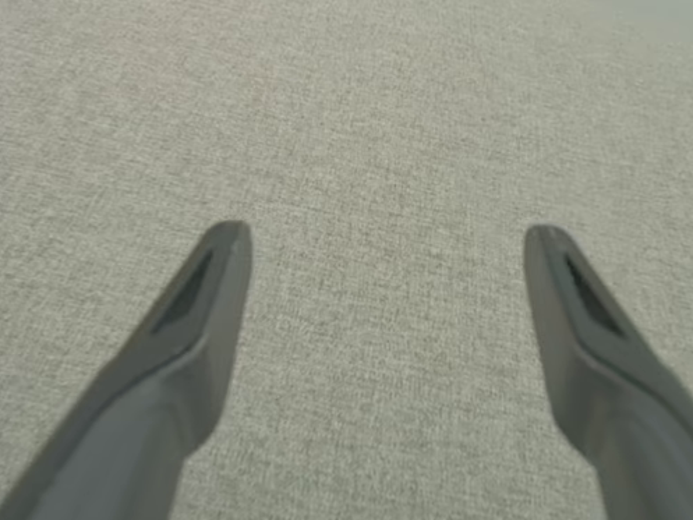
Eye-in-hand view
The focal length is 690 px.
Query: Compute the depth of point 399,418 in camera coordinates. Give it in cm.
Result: 18.5
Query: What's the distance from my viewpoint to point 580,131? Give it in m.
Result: 0.286
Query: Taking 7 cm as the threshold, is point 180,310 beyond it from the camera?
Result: yes
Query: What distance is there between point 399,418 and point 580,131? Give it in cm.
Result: 16.5
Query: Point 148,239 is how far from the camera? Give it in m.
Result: 0.208
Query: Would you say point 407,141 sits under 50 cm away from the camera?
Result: yes
